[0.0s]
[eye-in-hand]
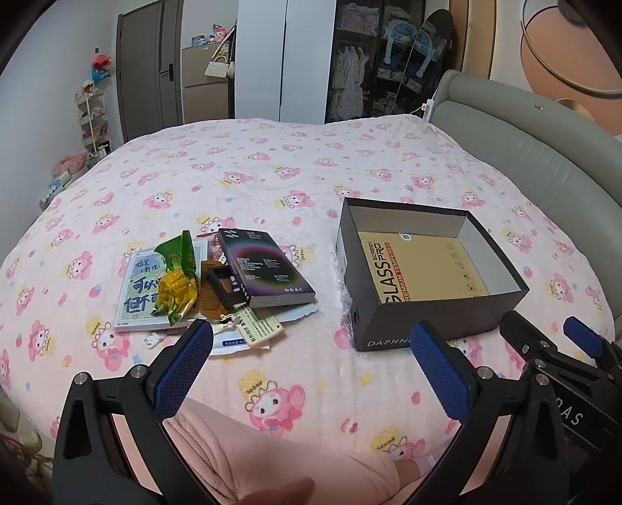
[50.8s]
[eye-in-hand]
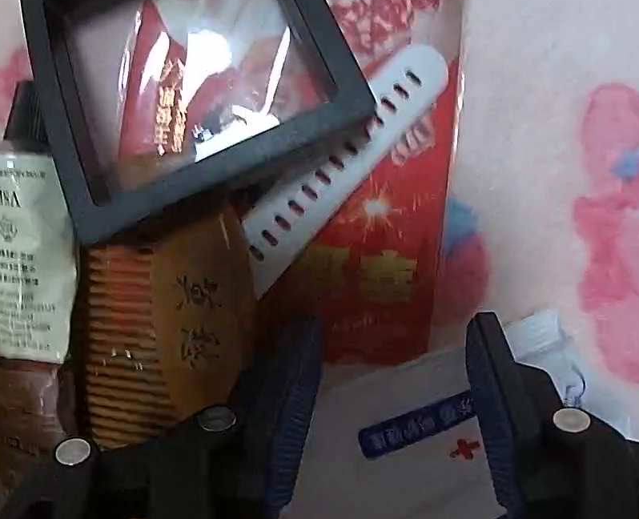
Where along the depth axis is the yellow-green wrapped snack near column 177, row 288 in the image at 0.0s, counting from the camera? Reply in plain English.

The yellow-green wrapped snack near column 177, row 288 in the image at 0.0s lies at roughly 11.3 inches from the camera.

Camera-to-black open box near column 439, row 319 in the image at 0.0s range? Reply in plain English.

Looking through the camera, the black open box near column 439, row 319 in the image at 0.0s is about 10.9 inches away.

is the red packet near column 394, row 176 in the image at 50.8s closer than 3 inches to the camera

No

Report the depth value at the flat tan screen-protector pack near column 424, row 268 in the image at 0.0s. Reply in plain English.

The flat tan screen-protector pack near column 424, row 268 in the image at 0.0s appears at a camera distance of 16.1 inches.

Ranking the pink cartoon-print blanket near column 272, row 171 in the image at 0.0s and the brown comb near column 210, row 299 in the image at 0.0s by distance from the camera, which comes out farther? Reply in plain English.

Comparing how far the pink cartoon-print blanket near column 272, row 171 in the image at 0.0s and the brown comb near column 210, row 299 in the image at 0.0s are from the camera, the farther is the pink cartoon-print blanket.

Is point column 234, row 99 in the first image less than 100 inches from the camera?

Yes

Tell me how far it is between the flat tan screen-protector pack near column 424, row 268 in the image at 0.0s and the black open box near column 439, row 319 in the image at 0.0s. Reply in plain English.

A string stretched from the flat tan screen-protector pack near column 424, row 268 in the image at 0.0s to the black open box near column 439, row 319 in the image at 0.0s would measure 5.9 inches.

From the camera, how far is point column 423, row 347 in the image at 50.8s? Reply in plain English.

The depth of point column 423, row 347 in the image at 50.8s is 5.1 inches.

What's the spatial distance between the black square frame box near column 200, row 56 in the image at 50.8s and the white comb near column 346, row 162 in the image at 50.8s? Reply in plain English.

The actual distance between the black square frame box near column 200, row 56 in the image at 50.8s and the white comb near column 346, row 162 in the image at 50.8s is close to 2.0 inches.

